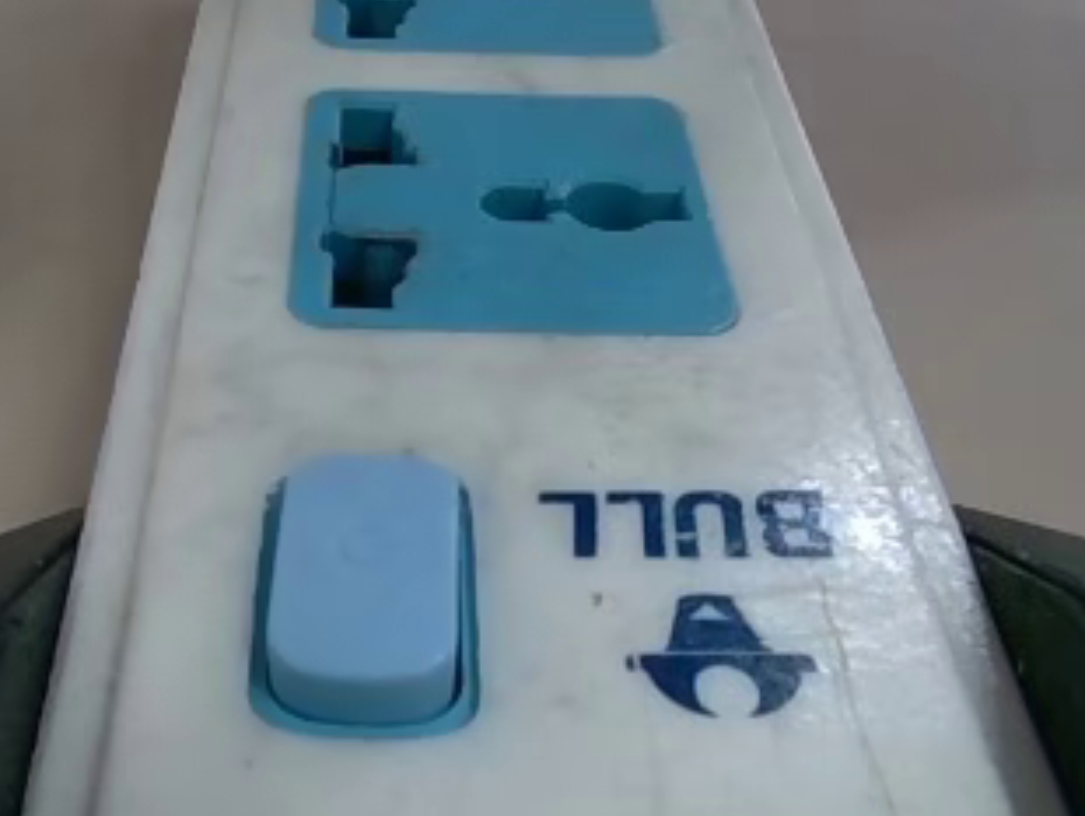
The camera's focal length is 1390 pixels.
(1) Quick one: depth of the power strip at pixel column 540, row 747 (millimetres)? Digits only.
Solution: 75
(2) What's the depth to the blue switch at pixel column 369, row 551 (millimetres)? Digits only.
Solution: 80
